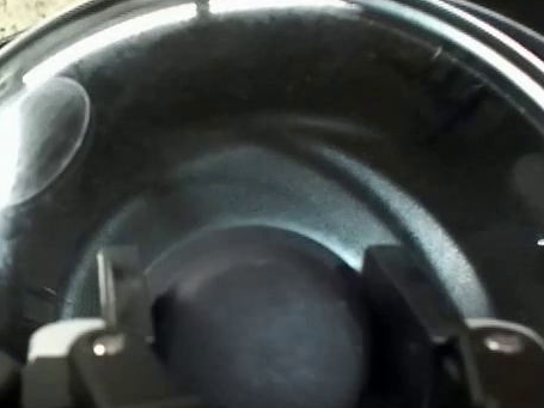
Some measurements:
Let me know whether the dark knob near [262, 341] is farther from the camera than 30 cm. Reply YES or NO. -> NO
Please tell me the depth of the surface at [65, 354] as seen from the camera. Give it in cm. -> 13.2 cm
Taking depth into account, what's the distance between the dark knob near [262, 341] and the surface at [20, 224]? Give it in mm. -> 68 mm
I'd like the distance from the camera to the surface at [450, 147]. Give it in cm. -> 20.8 cm
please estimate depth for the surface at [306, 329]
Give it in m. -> 0.163 m
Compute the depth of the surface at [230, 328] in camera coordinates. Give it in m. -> 0.162 m
